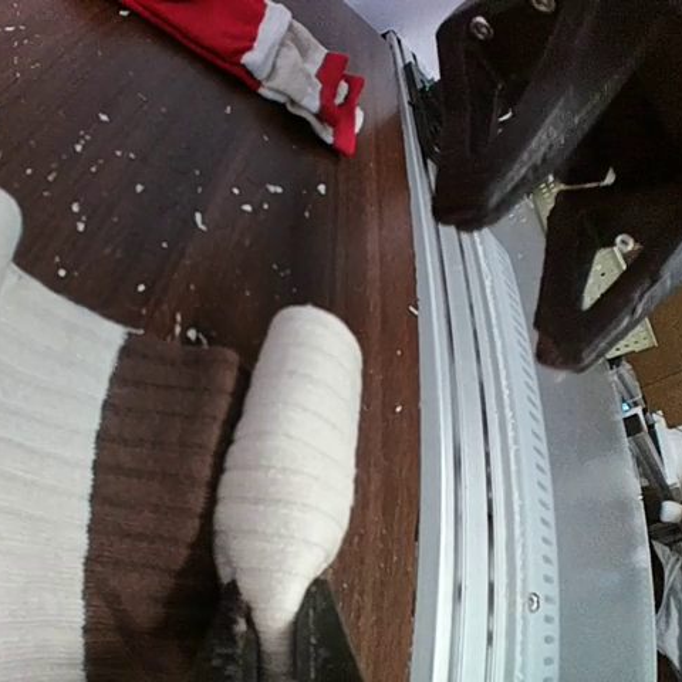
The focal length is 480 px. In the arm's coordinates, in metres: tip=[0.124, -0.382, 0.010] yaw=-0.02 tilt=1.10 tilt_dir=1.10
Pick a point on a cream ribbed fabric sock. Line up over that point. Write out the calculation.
Cream ribbed fabric sock: pixel (284, 490)
Where the gripper would land: (242, 597)
Error right in the image ≈ -0.010 m (measured in the arm's xy plane; from this camera angle, the point appears right of the landing spot)
Error up in the image ≈ 0.021 m
Image right, in the arm's axes = (cos(yaw), sin(yaw)) = (cos(-0.02), sin(-0.02)) = (1.000, -0.020)
Image up, in the arm's axes = (-sin(yaw), cos(yaw)) = (0.020, 1.000)
Move = error right × image right + error up × image up = -0.010 × (1.000, -0.020) + 0.021 × (0.020, 1.000) = (-0.010, 0.021) m
New position = tip + move = (0.124, -0.382) + (-0.010, 0.021) = (0.114, -0.361) m
Length of the move = √((-0.010)² + 0.021²) = 0.023 m
Already lined up (within 0.02 m)? 0.023 ≥ 0.02, so no
